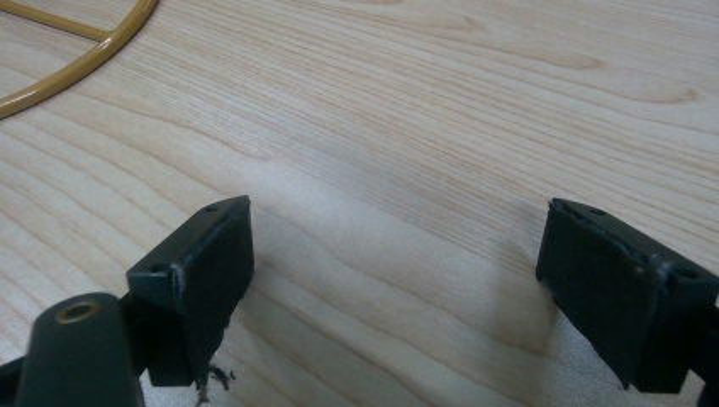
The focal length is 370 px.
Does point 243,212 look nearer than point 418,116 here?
Yes

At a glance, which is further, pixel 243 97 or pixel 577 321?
pixel 243 97

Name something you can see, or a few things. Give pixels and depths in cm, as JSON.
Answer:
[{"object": "stand", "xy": [77, 68], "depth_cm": 13.5}]

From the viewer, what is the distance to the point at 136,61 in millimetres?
141

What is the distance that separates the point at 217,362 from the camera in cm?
9.2

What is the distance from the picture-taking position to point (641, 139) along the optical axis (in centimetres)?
12.3

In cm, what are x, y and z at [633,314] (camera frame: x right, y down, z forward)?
(4.7, 1.9, 6.3)

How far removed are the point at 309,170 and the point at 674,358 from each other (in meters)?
0.10

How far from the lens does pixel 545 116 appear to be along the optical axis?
12.8cm

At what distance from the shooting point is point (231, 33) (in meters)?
0.15

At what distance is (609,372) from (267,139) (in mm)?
117

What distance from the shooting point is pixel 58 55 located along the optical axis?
0.467 feet

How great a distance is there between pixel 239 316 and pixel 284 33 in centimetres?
11.1

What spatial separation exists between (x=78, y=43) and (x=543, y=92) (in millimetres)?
180

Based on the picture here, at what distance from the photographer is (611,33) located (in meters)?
0.15

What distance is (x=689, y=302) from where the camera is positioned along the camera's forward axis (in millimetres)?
57

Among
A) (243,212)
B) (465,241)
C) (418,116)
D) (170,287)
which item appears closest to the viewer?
(170,287)

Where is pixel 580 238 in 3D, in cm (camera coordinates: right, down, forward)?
(4.6, 0.7, 7.6)
